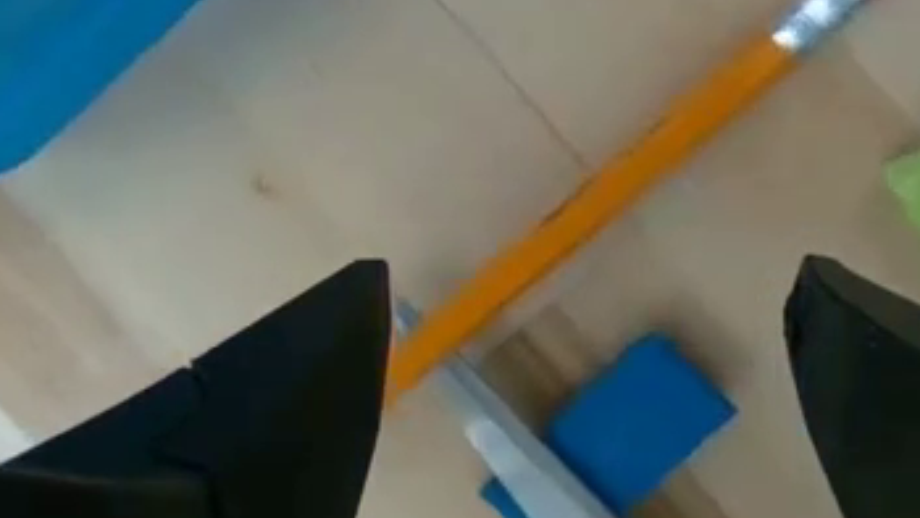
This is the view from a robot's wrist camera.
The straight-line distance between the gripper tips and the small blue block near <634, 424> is 47 millimeters.
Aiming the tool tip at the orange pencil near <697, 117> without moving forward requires 19 millimeters to the right and 14 millimeters up.
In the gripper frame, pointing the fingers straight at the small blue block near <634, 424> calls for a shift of 11 millimeters to the right and 39 millimeters down.
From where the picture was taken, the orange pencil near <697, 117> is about 133 millimeters away.
